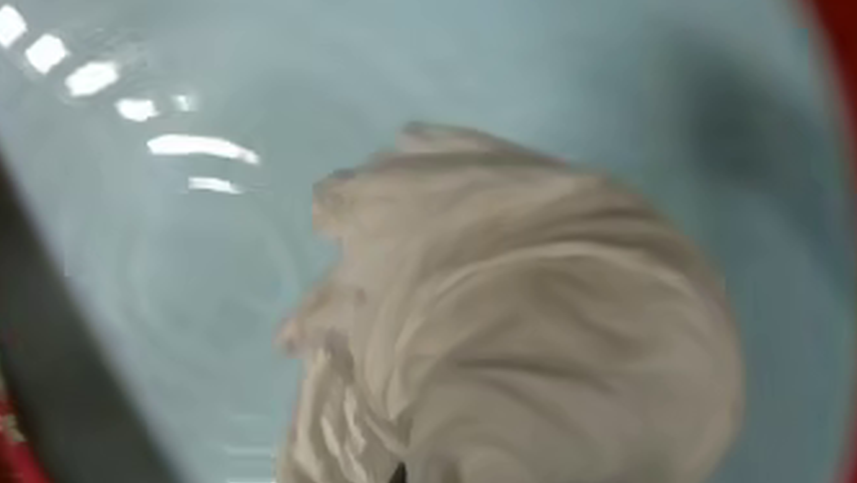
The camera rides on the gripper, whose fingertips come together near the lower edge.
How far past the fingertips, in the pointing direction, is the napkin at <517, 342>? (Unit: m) 0.014 meters more.
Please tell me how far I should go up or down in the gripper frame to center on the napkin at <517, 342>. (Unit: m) Around 0.007 meters up, I think.
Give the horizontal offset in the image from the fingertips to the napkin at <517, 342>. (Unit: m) Roughly 0.006 meters to the right for the napkin at <517, 342>.
